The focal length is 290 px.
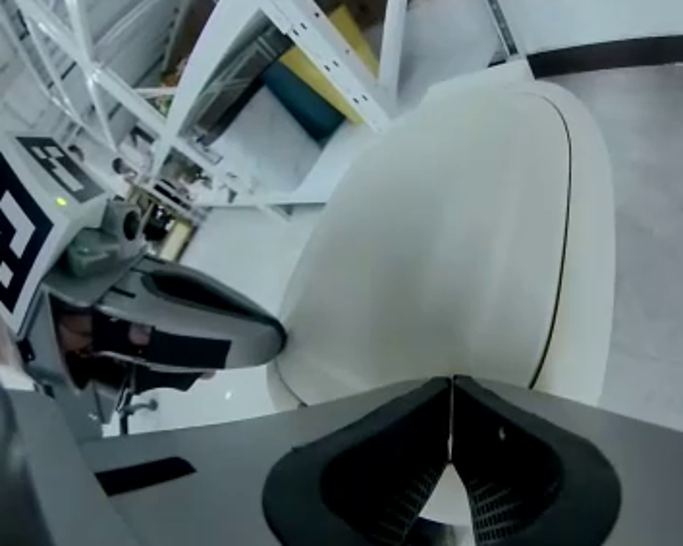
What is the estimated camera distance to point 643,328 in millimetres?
288

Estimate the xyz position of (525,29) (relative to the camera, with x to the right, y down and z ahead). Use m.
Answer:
(0.470, -0.703, 0.542)

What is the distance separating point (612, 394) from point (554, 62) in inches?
35.01

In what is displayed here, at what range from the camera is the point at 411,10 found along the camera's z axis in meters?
0.697

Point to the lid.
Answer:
(456,230)

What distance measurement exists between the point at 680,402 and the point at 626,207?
0.362m

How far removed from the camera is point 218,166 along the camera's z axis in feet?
3.503

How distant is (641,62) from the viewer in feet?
1.213

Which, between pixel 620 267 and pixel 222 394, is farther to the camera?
pixel 222 394

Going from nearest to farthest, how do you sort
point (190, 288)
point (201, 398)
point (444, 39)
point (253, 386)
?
1. point (190, 288)
2. point (444, 39)
3. point (253, 386)
4. point (201, 398)

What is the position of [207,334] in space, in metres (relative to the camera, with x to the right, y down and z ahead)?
(-0.071, 0.032, 0.158)

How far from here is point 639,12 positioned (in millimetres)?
282

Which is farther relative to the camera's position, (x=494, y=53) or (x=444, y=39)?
(x=444, y=39)

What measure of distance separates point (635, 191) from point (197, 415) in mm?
1774

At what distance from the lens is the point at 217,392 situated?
1.277 metres

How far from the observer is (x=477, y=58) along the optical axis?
605 mm

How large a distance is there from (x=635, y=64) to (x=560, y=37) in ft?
0.769

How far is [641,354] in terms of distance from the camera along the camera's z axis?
0.281 m
